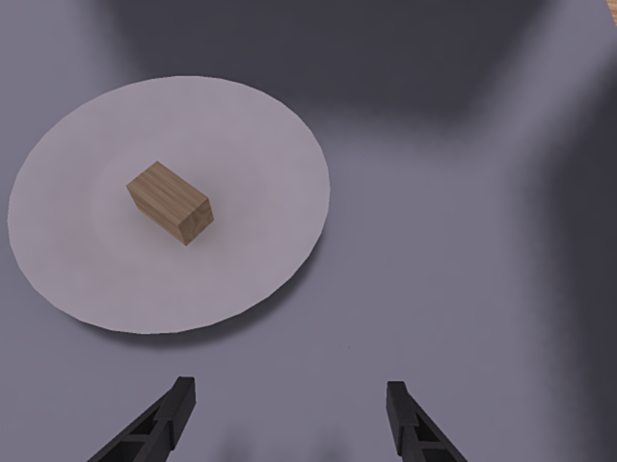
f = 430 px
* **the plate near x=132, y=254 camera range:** 318 millimeters
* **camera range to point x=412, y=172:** 377 millimeters
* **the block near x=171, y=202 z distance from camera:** 306 millimeters
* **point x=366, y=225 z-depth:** 347 millimeters
